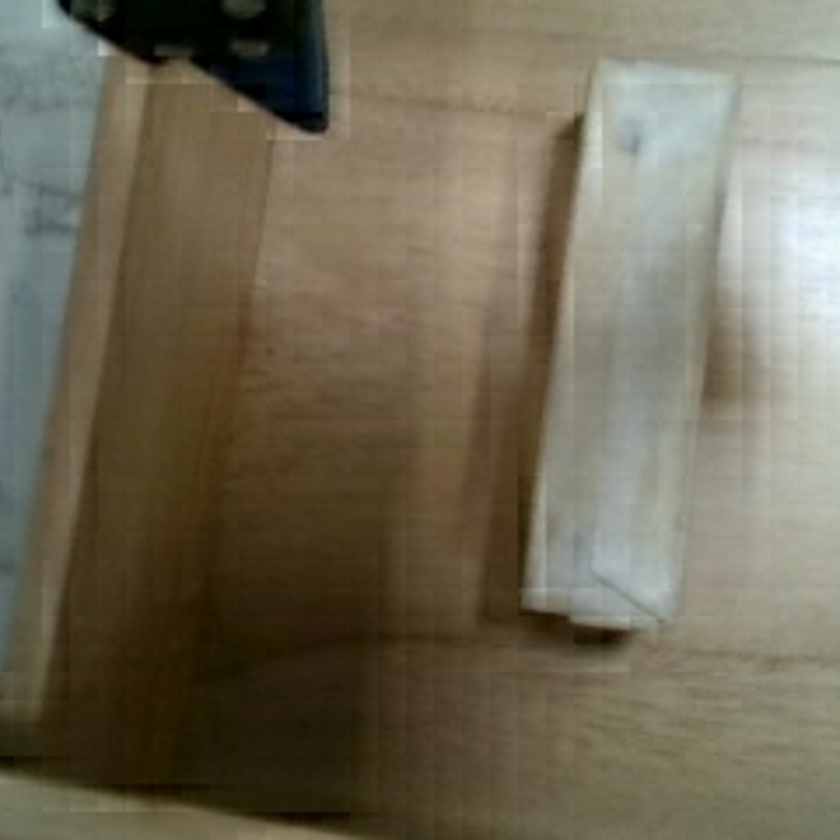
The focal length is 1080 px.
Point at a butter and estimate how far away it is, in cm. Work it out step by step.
Location: (635, 341)
Opposite edges: (593, 628), (661, 65)
Size in pixels = sqrt((661 - 593)^2 + (628 - 65)^2) = 567 px
Actual size: about 11.9 cm
Depth = focal length * actual size / size in pixels = 1080 * 11.9 / 567 = 22.7 cm
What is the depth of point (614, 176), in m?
0.229
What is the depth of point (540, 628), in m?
0.249
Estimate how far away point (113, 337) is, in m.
0.188
